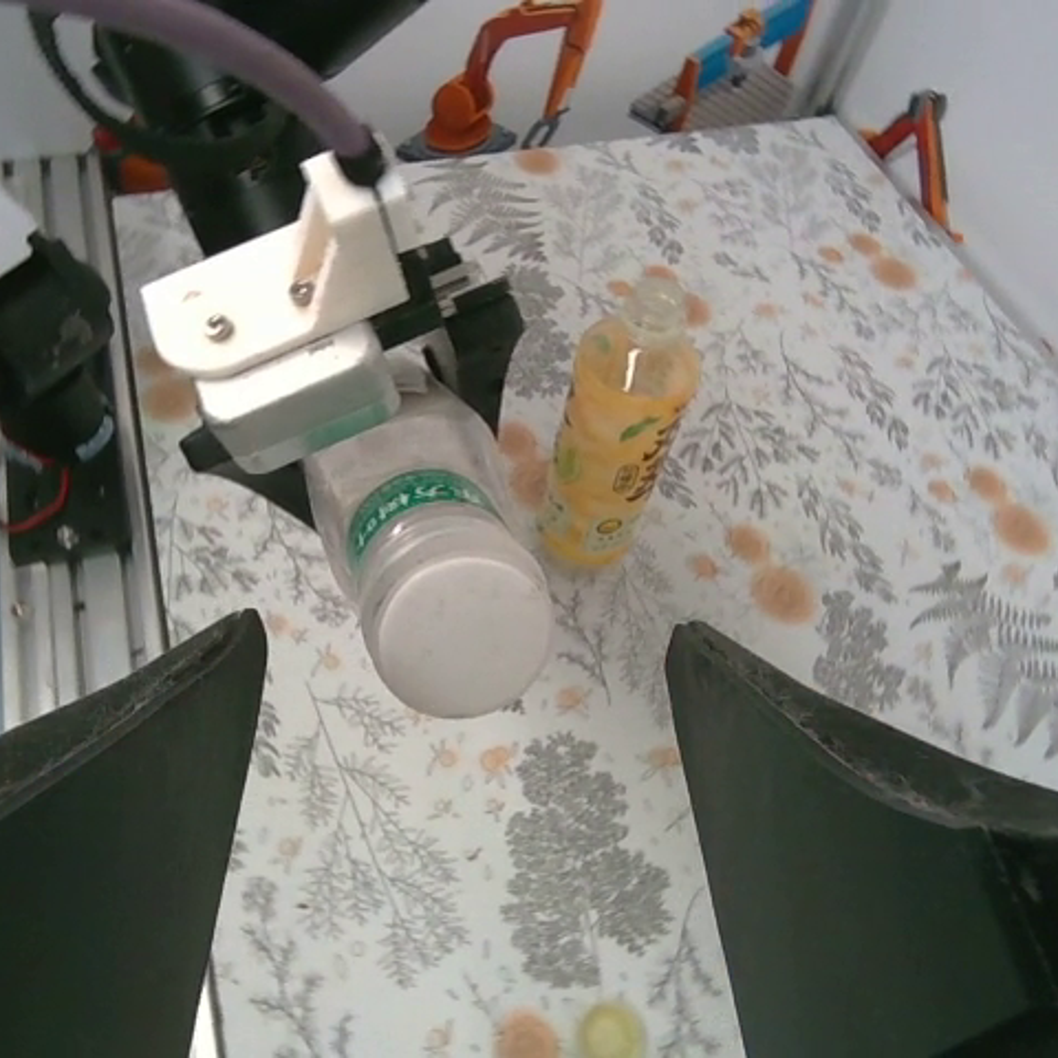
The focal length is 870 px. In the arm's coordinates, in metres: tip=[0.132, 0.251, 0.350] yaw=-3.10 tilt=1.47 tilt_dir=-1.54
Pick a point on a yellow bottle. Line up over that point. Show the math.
Yellow bottle: pixel (638, 362)
Spot straight below the gripper: (449, 725)
Gap right in the image ≈ 0.092 m
Gap up in the image ≈ 0.226 m
Image right, in the arm's axes = (cos(yaw), sin(yaw)) = (cos(-3.10), sin(-3.10)) = (-0.999, -0.042)
Image up, in the arm's axes = (-sin(yaw), cos(yaw)) = (0.042, -0.999)
Move = gap right · image right + gap up · image up = 0.092 · (-0.999, -0.042) + 0.226 · (0.042, -0.999) = (-0.082, -0.230) m
New position = tip + move = (0.132, 0.251) + (-0.082, -0.230) = (0.050, 0.021) m
Length of the move = √((-0.082)² + (-0.230)²) = 0.244 m
Lined up before moving (within 0.02 m)? 0.244 ≥ 0.02, so no
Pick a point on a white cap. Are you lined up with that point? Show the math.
White cap: pixel (457, 605)
Spot straight below the gripper: (449, 725)
Gap right in the image ≈ 0.001 m
Gap up in the image ≈ 0.018 m
Image right, in the arm's axes = (cos(yaw), sin(yaw)) = (cos(-3.10), sin(-3.10)) = (-0.999, -0.042)
Image up, in the arm's axes = (-sin(yaw), cos(yaw)) = (0.042, -0.999)
Move = gap right · image right + gap up · image up = 0.001 · (-0.999, -0.042) + 0.018 · (0.042, -0.999) = (0.000, -0.018) m
New position = tip + move = (0.132, 0.251) + (0.000, -0.018) = (0.132, 0.233) m
Length of the move = √(0.000² + (-0.018)²) = 0.018 m
Lined up (within 0.02 m)? 0.018 < 0.02, so yes
